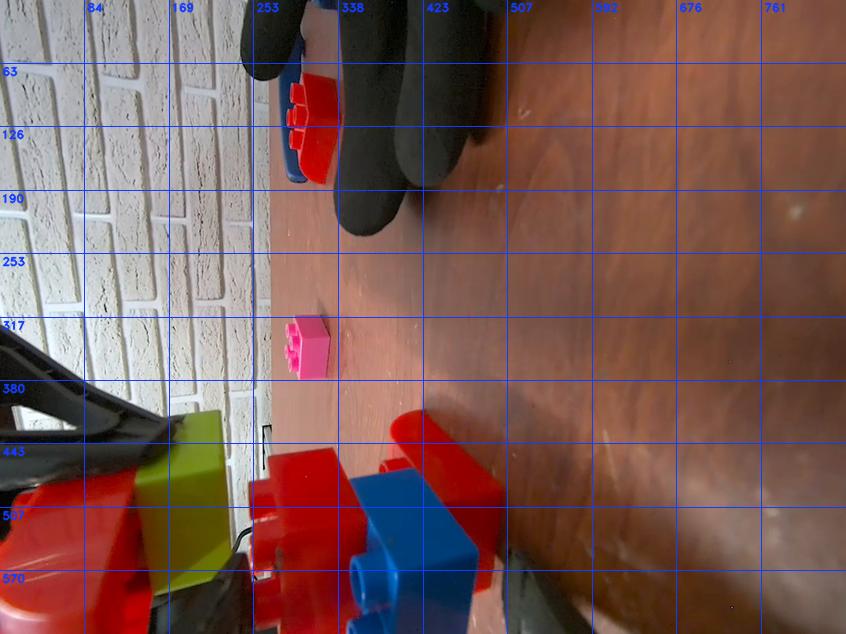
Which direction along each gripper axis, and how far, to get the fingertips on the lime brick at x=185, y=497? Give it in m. left by 0.049 meters, up by 0.014 meters and forward by 0.009 meters
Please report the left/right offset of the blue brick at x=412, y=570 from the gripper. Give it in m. right by 0.005 meters
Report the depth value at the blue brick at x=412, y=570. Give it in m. 0.078 meters
